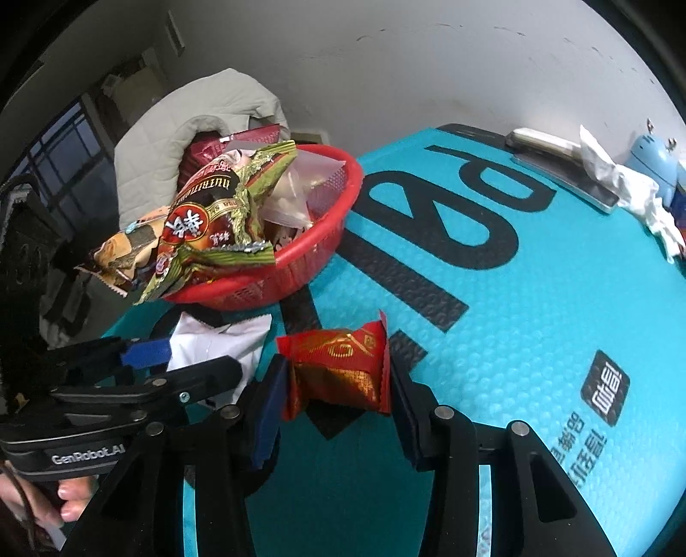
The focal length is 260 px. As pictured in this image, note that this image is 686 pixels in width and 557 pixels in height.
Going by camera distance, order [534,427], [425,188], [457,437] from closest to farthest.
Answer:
[457,437] → [534,427] → [425,188]

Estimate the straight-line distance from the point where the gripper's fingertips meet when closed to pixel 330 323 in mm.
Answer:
37

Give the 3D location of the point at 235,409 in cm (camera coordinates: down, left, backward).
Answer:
(3.9, 3.4, -7.7)

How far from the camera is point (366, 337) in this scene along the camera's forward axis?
115 mm

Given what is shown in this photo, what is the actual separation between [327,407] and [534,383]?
4.40 inches

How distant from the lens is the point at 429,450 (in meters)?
0.06

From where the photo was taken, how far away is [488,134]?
311 mm

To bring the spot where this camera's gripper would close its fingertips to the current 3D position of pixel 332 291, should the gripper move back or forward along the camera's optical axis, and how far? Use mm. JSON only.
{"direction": "forward", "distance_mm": 47}

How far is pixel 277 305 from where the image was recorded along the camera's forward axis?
180 mm

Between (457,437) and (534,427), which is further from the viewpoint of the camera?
(534,427)

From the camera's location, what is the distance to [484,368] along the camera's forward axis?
0.393ft

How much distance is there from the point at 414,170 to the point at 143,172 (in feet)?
2.18

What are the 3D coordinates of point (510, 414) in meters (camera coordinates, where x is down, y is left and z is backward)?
(0.060, -0.086, -0.101)

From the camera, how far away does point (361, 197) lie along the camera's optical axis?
0.789 ft

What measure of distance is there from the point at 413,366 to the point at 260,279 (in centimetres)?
8.9

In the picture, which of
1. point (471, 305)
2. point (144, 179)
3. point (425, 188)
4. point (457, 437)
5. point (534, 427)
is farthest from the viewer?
point (144, 179)

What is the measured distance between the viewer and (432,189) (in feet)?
0.75

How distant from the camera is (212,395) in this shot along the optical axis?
0.11 m

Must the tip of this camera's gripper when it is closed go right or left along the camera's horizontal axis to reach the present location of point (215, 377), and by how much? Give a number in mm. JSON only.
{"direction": "left", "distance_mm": 62}

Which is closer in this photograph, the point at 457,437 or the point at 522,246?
the point at 457,437

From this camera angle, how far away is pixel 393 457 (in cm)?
10.5

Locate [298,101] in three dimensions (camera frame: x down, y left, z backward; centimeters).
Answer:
(-61.2, 12.8, -67.9)

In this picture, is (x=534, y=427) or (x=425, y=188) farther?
(x=425, y=188)

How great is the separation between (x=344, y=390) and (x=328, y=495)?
0.184 ft

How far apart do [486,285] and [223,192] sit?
0.514ft

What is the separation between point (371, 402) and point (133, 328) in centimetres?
23.4

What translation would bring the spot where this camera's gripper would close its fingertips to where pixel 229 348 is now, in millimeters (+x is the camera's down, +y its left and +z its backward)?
(-4, 64, -13)
